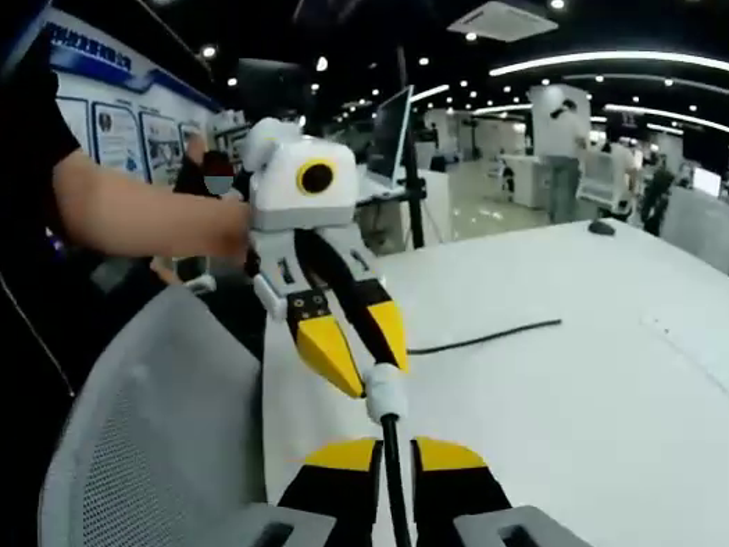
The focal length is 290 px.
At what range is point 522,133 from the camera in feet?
15.61

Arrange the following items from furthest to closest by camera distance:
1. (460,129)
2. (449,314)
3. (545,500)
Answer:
(460,129), (449,314), (545,500)

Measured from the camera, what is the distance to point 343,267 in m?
0.20

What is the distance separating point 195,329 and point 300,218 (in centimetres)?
22.0

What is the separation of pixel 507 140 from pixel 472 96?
1.21 metres

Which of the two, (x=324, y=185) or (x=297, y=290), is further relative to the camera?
(x=324, y=185)

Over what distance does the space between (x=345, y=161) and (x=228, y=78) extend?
469.8 centimetres

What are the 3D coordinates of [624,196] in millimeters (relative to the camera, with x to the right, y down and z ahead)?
(2530, -840, 1991)

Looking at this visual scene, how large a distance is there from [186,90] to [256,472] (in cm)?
389.6

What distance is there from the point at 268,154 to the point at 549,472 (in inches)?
13.51

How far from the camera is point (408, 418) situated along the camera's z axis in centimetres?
27.4

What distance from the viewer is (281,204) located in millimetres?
191

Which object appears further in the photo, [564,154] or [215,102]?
[215,102]

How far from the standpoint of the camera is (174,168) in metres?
2.50

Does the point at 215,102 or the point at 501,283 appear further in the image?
the point at 215,102

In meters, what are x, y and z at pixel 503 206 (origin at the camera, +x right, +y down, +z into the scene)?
(2.086, -1.059, 4.047)

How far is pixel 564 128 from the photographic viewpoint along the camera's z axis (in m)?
2.46

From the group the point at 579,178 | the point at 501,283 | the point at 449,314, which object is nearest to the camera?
the point at 449,314

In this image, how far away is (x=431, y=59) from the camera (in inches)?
160.24

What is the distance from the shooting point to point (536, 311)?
402mm

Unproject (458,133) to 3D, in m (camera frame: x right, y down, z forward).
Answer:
(1.856, -2.873, 5.290)

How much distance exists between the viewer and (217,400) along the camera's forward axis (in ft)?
0.91

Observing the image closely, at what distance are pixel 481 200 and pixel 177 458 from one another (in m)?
4.89
